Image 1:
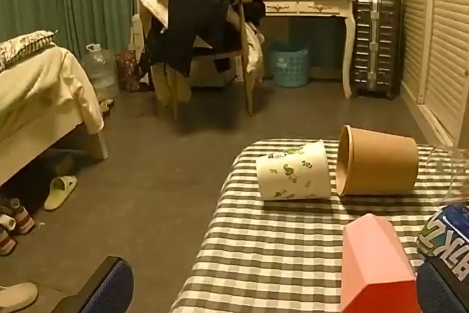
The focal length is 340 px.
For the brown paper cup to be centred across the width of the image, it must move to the left.
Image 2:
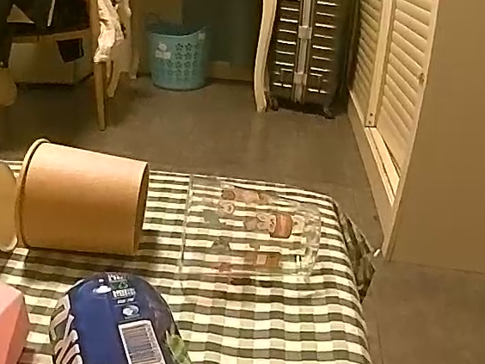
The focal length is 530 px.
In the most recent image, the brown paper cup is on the left.
